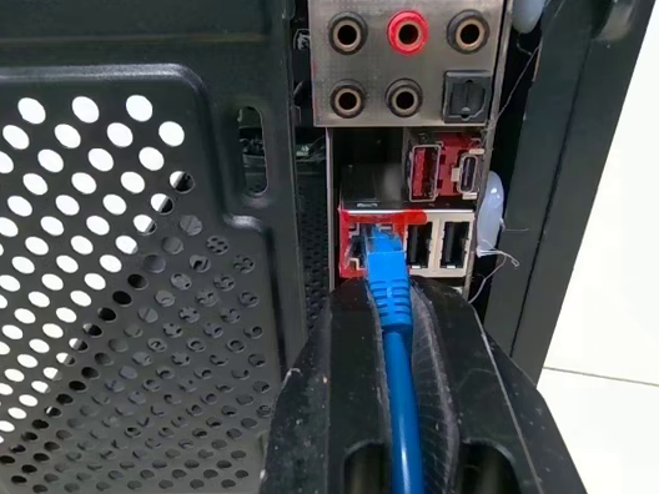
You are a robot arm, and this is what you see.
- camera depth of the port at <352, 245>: 11.8 centimeters
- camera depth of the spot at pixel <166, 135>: 10.0 centimeters
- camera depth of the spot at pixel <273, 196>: 10.8 centimeters
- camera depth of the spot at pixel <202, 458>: 15.9 centimeters
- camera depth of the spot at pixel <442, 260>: 12.1 centimeters
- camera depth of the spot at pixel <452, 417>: 6.0 centimeters
